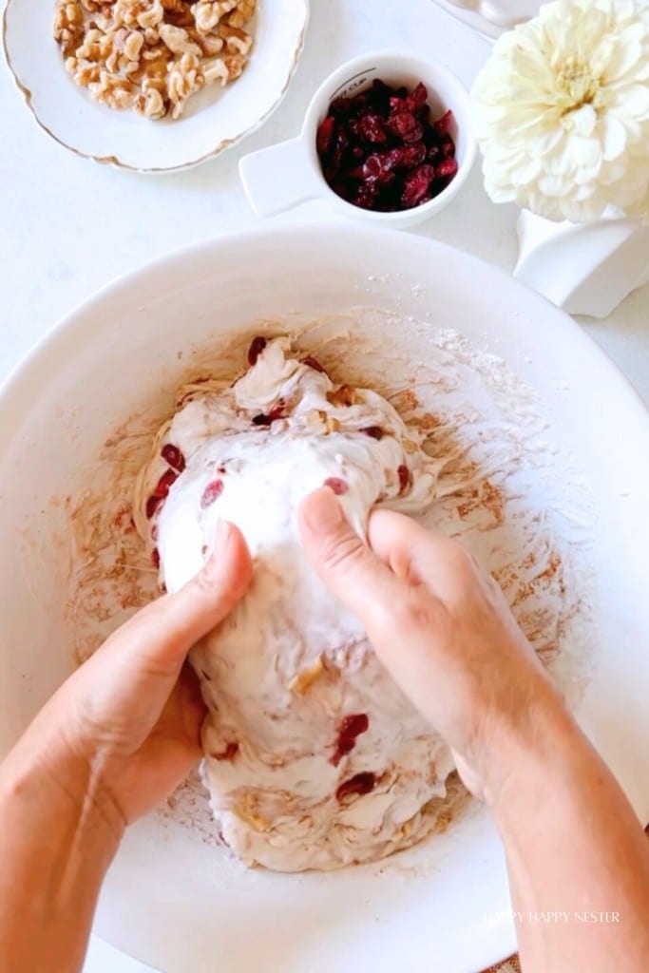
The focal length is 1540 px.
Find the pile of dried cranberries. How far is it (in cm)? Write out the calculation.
Location: (387, 148)
Opposite edges: (317, 133), (456, 163)
Span in pixels = sqrt((456 - 317)^2 + (163 - 133)^2) = 142 px
Physical span ≈ 7.6 cm
Depth = focal length * physical span / span in pixels = 1540 * 7.6 / 142 = 82.4 cm
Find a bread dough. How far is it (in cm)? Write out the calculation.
Location: (287, 630)
Opposite edges: (256, 346), (330, 867)
Span in pixels = sqrt((330 - 256)^2 + (867 - 346)^2) = 526 px
Physical span ≈ 25.9 cm
Depth = focal length * physical span / span in pixels = 1540 * 25.9 / 526 = 75.8 cm
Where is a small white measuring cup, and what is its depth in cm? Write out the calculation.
Location: (301, 160)
Opposite edges: (247, 193), (465, 89)
Span in pixels = sqrt((465 - 247)^2 + (193 - 89)^2) = 242 px
Physical span ≈ 12.6 cm
Depth = focal length * physical span / span in pixels = 1540 * 12.6 / 242 = 80.2 cm
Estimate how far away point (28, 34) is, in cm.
86.6
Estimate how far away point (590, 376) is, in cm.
74.8
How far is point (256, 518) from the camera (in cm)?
73.4
